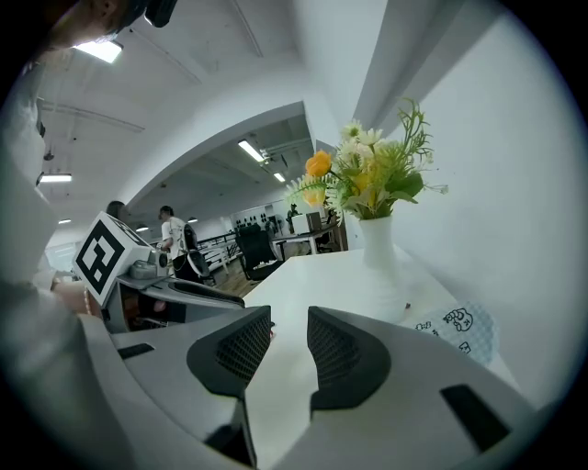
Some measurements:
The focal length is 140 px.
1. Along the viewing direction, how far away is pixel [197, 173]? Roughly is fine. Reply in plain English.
The range from the camera to pixel [197, 173] is 302 centimeters.
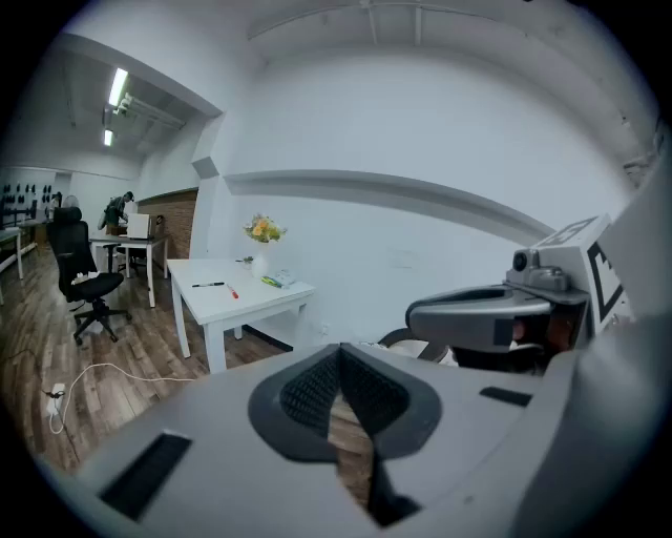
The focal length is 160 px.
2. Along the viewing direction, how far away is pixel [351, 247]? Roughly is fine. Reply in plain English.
The range from the camera to pixel [351, 247] is 103 centimeters.
